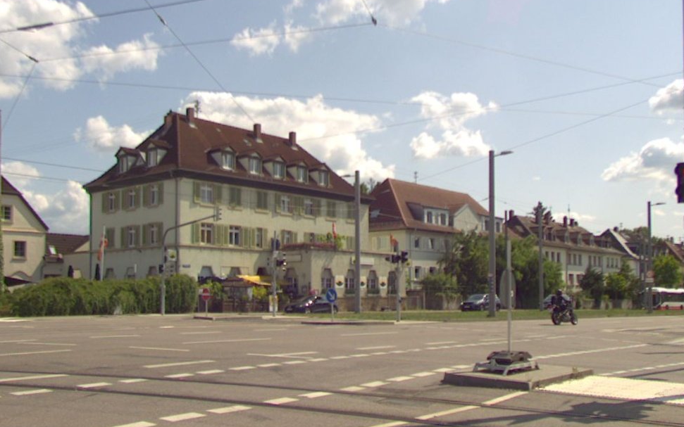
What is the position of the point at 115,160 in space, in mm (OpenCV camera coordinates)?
(-18902, -4339, 58473)

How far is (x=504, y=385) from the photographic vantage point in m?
9.87

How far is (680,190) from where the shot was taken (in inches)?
378

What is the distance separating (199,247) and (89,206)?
13.7m

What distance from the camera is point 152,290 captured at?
45.0 m

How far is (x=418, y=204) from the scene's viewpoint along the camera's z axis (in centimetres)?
8017

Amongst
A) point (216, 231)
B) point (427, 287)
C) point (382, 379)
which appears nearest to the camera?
point (382, 379)

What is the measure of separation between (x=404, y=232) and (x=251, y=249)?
21191 mm

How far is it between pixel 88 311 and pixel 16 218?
23875 millimetres

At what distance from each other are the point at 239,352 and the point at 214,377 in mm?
4184

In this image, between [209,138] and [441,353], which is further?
[209,138]

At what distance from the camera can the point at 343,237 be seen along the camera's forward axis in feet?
214

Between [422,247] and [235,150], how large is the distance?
2402 centimetres

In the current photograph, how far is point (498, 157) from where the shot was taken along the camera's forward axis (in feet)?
124

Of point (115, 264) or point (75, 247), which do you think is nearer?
point (115, 264)

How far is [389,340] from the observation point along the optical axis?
68.1ft

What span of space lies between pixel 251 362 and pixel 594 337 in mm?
15611

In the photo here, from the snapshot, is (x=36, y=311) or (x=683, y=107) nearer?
(x=683, y=107)

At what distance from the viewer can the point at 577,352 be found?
59.2ft

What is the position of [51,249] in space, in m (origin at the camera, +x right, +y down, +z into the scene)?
(-26.50, 3.18, 63.14)

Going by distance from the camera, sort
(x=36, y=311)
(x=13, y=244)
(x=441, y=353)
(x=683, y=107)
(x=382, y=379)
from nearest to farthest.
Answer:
(x=683, y=107) → (x=382, y=379) → (x=441, y=353) → (x=36, y=311) → (x=13, y=244)

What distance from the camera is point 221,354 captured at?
48.4 ft

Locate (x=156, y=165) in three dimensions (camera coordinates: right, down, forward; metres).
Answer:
(-14.49, -3.60, 54.49)
